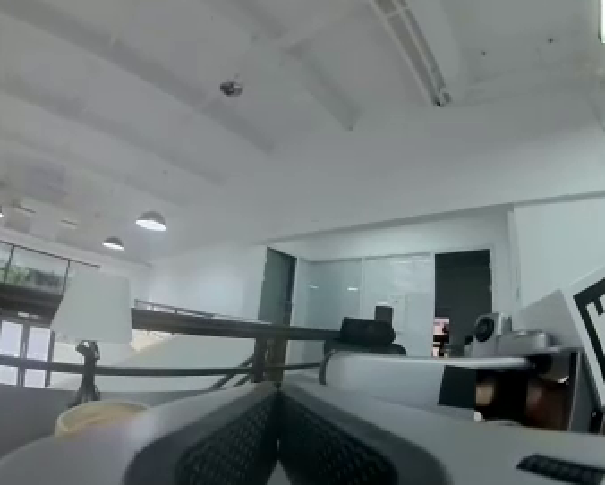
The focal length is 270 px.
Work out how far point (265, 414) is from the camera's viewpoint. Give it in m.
about 0.091 metres

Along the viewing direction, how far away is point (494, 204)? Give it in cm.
about 205.2 centimetres

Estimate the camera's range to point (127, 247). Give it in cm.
about 501.6 centimetres

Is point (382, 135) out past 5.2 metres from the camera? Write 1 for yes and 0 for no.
0

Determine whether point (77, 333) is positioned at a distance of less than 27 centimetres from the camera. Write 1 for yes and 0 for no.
0

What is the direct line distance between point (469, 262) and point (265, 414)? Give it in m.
about 4.254 metres

